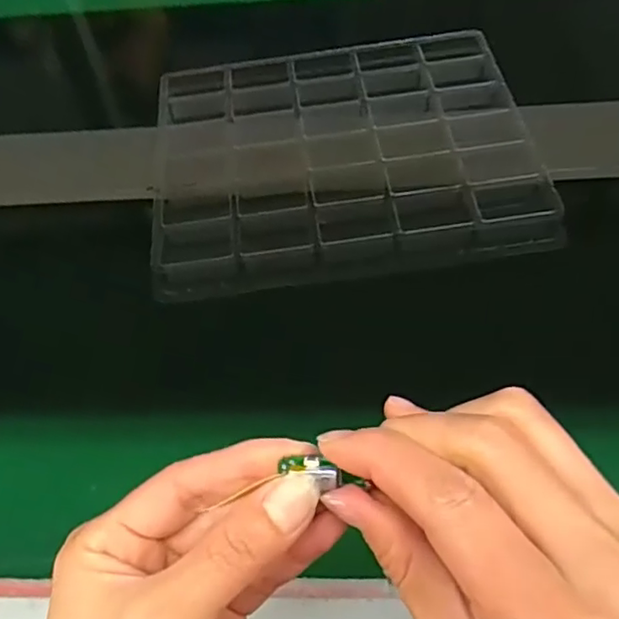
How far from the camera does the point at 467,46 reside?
54.6 cm

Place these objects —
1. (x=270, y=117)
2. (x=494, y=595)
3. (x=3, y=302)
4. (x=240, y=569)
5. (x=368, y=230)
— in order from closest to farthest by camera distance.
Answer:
(x=494, y=595) < (x=240, y=569) < (x=368, y=230) < (x=270, y=117) < (x=3, y=302)

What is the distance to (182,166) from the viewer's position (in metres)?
0.488

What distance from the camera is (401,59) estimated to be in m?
0.547

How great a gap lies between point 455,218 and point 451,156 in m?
0.058

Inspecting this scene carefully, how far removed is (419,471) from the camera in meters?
0.164

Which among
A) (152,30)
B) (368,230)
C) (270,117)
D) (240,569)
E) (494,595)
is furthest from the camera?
(152,30)

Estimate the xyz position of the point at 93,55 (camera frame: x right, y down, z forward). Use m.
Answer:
(-0.294, -0.346, 0.845)

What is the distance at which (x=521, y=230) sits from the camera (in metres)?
0.445

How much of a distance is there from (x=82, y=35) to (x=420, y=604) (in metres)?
0.834

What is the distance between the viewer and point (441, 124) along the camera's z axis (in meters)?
0.496

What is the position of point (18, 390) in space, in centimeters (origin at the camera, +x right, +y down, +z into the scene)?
(-42.7, 11.9, 90.9)

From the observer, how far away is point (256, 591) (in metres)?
0.209

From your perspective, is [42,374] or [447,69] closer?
[447,69]

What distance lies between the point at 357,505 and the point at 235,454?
42 mm

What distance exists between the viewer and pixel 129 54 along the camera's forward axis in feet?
3.905

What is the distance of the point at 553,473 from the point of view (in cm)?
17.0

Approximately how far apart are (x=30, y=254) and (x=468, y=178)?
658 mm

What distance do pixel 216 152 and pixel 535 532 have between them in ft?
1.320

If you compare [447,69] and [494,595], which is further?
[447,69]

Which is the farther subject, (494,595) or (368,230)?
(368,230)

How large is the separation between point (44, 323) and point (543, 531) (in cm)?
87.3

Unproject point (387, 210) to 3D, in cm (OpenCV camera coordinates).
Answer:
(5.6, -7.1, 44.7)
